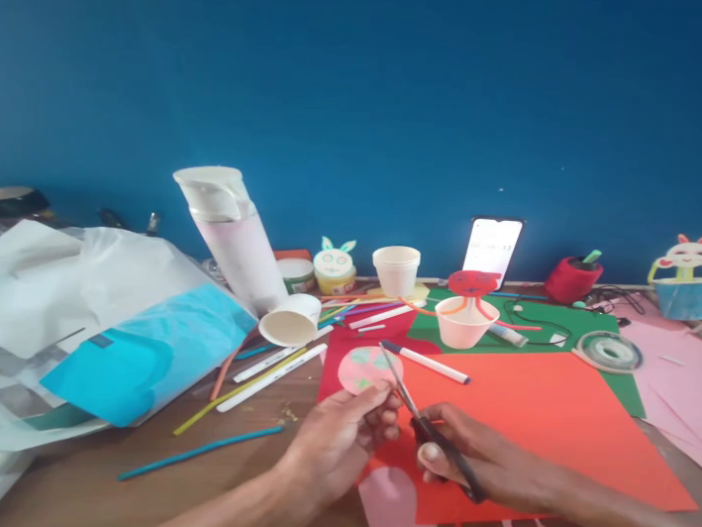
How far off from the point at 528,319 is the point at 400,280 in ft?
0.691

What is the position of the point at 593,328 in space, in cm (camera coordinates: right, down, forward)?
(34.9, 12.3, 38.4)

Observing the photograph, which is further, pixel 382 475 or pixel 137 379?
pixel 137 379

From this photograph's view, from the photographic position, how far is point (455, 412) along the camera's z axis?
0.769 feet

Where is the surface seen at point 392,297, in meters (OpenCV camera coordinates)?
(0.066, 0.072, 0.488)

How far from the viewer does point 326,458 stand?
0.661 feet

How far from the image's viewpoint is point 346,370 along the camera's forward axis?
27.2 centimetres

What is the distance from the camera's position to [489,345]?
14.84 inches

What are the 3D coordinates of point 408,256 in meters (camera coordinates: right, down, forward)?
(0.086, -0.014, 0.456)

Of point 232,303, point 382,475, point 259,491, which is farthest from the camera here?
point 232,303

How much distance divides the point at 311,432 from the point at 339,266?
0.315 m

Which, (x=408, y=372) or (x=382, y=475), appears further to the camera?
(x=408, y=372)

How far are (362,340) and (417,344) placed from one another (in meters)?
0.074

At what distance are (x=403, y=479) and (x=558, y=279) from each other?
416 mm

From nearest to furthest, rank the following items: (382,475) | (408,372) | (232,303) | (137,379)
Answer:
(382,475), (137,379), (408,372), (232,303)

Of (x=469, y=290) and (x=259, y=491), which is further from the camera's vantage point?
(x=469, y=290)

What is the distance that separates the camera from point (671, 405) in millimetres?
271

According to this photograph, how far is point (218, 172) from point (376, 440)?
0.367m

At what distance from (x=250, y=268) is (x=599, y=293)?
0.546 meters

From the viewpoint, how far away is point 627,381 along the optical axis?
0.304m

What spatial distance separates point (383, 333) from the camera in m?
0.420

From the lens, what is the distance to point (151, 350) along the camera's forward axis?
0.310 metres

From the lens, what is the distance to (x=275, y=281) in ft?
1.487
